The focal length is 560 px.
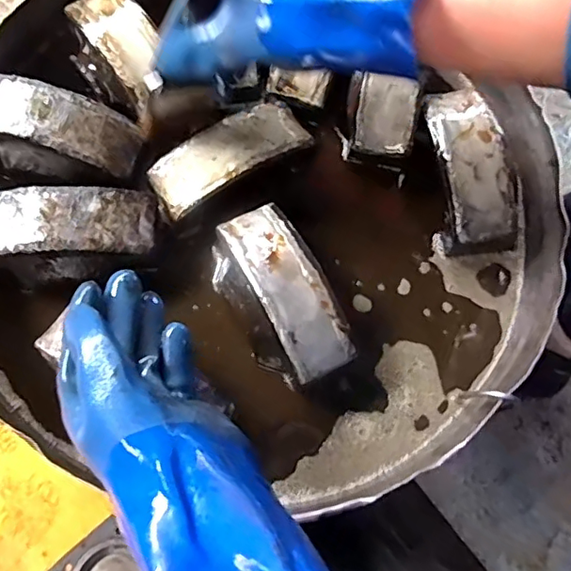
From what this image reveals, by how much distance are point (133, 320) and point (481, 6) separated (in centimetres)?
30.8

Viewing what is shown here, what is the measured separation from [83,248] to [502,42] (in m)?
0.355

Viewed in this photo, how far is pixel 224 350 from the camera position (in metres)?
0.525

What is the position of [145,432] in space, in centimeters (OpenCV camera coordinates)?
(-7.3, 7.6, 28.9)

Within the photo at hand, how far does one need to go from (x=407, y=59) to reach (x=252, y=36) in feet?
0.378

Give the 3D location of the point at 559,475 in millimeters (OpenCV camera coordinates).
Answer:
(406, 281, 869)

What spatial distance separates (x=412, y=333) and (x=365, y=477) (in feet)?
0.460

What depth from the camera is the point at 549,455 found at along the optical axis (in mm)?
872

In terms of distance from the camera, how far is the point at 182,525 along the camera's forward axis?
0.872 ft

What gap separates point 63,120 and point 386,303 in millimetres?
350

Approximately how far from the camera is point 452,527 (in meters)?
0.827

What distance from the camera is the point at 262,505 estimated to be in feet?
0.940

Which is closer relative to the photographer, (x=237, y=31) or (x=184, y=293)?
(x=237, y=31)

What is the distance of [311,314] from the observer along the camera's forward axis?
0.477m

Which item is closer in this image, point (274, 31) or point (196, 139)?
point (274, 31)

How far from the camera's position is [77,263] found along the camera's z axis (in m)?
0.482

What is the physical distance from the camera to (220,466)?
293 millimetres

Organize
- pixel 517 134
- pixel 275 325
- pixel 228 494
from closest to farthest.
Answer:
pixel 228 494 → pixel 275 325 → pixel 517 134

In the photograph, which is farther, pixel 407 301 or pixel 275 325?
pixel 407 301

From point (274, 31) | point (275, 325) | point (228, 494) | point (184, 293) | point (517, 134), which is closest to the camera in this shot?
point (228, 494)

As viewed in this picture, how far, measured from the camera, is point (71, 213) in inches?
18.62

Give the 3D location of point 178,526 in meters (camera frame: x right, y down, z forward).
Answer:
(-0.051, 0.113, 0.265)

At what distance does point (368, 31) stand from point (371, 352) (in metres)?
0.290
